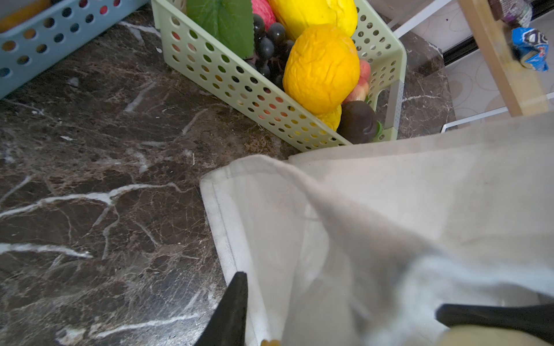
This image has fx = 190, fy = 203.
Between the spot at pixel (250, 304) and the spot at pixel (108, 321), the nearer to the camera turns out to be the spot at pixel (108, 321).
Checking the spot at pixel (245, 138) against the spot at pixel (121, 242), the farther from the camera turns out to be the spot at pixel (245, 138).
Comparing how far the spot at pixel (219, 107) and the spot at pixel (162, 260) are from the camera, the nearer is the spot at pixel (162, 260).
From where the picture was taken, the spot at pixel (99, 76) is about 18.7 centimeters away.
The direct distance between the spot at pixel (99, 76) and the spot at pixel (219, 107) works out to 11.4 centimeters.
